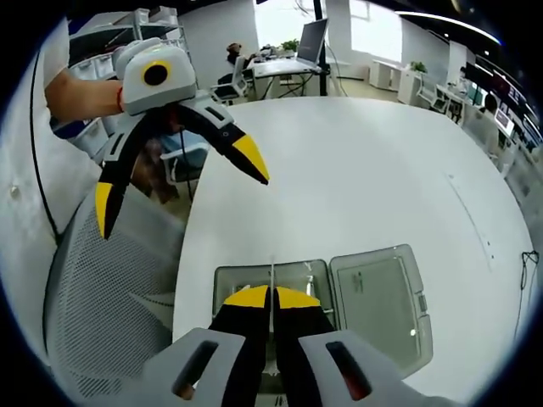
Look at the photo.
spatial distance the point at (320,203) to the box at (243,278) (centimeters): 16.2
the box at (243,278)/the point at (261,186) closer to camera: box at (243,278)
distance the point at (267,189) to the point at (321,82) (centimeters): 75.9
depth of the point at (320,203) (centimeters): 27.3
